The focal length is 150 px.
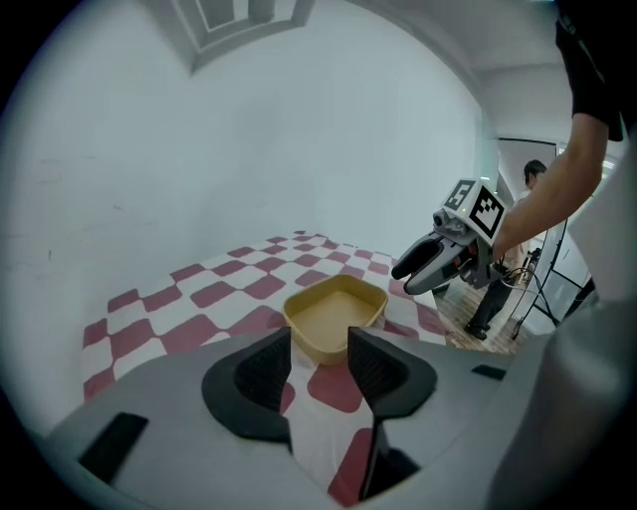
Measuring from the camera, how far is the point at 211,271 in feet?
1.131

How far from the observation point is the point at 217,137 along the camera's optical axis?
0.511m

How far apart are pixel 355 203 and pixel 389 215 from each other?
272 millimetres

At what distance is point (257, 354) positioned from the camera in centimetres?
7.2

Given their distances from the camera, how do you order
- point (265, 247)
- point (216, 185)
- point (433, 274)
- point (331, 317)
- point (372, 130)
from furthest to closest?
point (372, 130) > point (216, 185) > point (265, 247) > point (331, 317) > point (433, 274)

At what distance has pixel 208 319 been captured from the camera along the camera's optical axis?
211mm

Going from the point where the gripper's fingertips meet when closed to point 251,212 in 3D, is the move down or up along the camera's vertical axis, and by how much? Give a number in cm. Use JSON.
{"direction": "up", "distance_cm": 26.2}

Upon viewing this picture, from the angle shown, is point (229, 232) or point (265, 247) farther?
point (229, 232)

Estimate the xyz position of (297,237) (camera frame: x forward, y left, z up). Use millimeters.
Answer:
(680, 105, 77)

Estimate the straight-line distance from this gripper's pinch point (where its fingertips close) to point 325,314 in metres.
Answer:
0.163

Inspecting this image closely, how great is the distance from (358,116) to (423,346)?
1.014 metres

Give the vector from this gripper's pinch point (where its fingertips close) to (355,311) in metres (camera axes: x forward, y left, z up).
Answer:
(0.165, -0.061, -0.057)

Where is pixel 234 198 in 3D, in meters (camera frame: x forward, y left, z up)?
(0.650, 0.416, 0.271)

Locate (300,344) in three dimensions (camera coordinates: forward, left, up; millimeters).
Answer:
(184, 27, -121)

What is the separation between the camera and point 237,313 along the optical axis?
0.238m

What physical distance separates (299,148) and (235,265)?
24.48 inches

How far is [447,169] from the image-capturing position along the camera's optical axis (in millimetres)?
910

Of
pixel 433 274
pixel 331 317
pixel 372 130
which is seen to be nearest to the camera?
pixel 433 274

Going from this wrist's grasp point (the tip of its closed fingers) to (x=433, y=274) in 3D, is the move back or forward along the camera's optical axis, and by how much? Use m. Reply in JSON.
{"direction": "forward", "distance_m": 0.066}

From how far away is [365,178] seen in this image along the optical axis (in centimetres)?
79.5

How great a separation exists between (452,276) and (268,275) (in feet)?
1.224

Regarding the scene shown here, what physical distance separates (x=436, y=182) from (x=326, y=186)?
901mm

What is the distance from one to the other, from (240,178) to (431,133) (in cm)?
130.9

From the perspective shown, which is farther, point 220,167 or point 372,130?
point 372,130

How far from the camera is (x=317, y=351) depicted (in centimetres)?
15.9

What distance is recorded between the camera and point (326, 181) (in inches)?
29.48

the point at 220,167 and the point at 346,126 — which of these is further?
the point at 346,126
